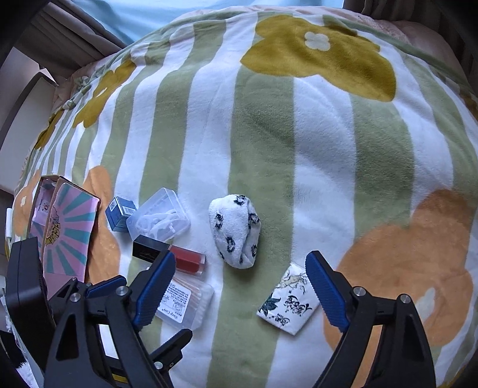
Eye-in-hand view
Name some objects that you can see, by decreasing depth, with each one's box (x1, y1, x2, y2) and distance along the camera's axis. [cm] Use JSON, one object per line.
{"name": "clear plastic cotton swab box", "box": [126, 188, 190, 241], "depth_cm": 21.6}
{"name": "small blue box", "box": [105, 196, 137, 232], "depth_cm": 20.9}
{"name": "clear plastic floss box", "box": [155, 271, 214, 330], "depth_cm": 15.9}
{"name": "white patterned cloth", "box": [209, 194, 261, 269], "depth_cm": 15.6}
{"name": "white printed tissue packet", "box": [256, 263, 320, 335], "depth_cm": 14.7}

